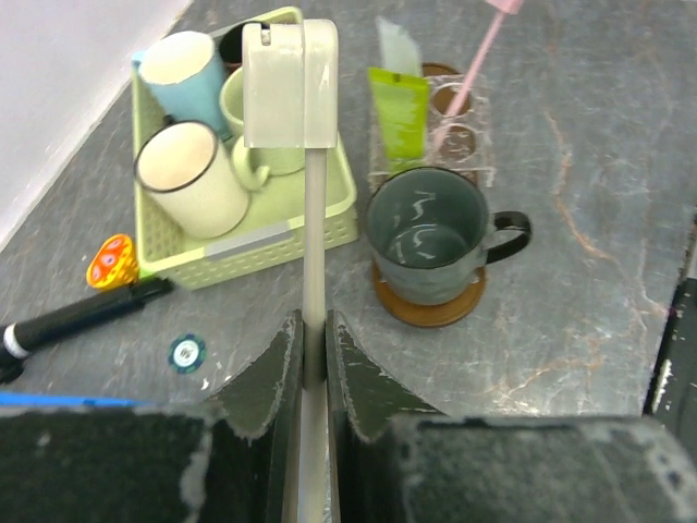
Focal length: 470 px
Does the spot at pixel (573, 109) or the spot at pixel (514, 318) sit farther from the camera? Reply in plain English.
Looks like the spot at pixel (573, 109).
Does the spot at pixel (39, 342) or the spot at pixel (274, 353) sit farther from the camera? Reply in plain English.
Looks like the spot at pixel (39, 342).
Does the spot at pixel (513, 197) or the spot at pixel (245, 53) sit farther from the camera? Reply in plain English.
Looks like the spot at pixel (513, 197).
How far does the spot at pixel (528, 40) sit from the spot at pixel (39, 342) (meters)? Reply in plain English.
About 0.641 metres apart.
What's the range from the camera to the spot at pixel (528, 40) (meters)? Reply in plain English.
Maybe 0.561 metres.
